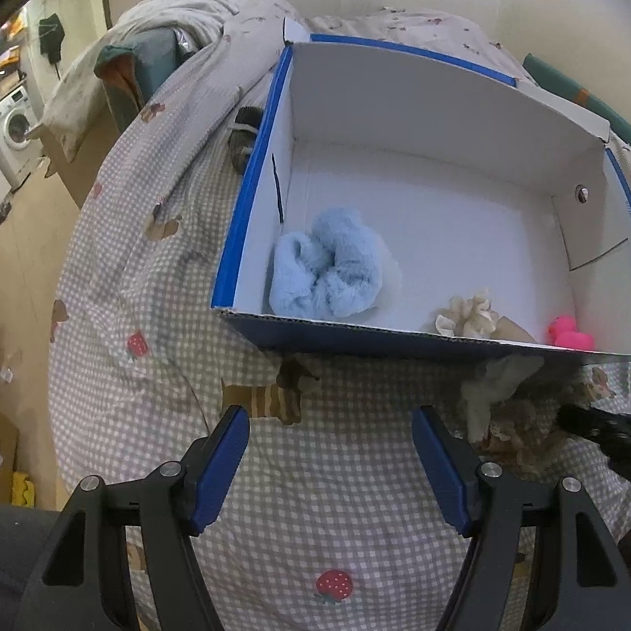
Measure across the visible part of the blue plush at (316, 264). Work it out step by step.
True size ≈ 7.2 cm
Endpoints: (273, 264), (381, 264)
Apparent size = 381 - 273 = 108 px
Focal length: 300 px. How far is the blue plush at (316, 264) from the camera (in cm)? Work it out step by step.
Depth = focal length * true size / apparent size = 300 * 7.2 / 108 = 20.0 cm
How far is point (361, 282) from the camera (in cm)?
19.6
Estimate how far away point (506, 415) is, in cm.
18.5
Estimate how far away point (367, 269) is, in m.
0.194
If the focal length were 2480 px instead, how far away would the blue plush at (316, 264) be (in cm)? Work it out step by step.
Depth = focal length * true size / apparent size = 2480 * 7.2 / 108 = 165.3 cm
